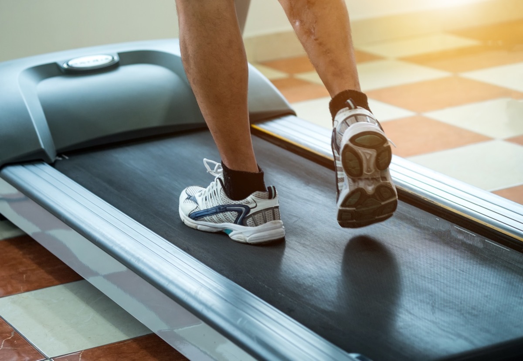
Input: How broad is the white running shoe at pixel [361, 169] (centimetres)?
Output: Roughly 11.4 cm.
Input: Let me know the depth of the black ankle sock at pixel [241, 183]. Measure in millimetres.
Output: The black ankle sock at pixel [241, 183] sits about 2249 mm away.
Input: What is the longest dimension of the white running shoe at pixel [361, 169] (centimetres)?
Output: Probably 27.1 cm.
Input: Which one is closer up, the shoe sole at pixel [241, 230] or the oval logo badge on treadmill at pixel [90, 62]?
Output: Going with the shoe sole.
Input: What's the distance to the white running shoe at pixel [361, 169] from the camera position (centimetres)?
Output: 208.8 cm or so.
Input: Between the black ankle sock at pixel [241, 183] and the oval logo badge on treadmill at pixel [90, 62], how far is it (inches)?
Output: I'd say 45.9 in.
